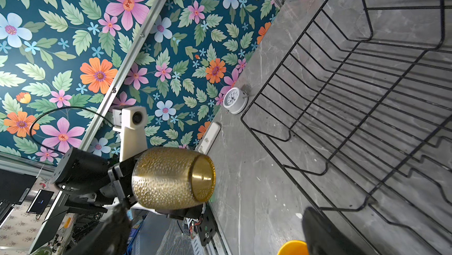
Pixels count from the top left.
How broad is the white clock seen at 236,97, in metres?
0.089
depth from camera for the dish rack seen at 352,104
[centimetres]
36.0
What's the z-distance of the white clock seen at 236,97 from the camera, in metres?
0.636
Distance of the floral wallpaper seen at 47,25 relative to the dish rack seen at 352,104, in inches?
33.6
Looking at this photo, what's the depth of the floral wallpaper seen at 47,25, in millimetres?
538
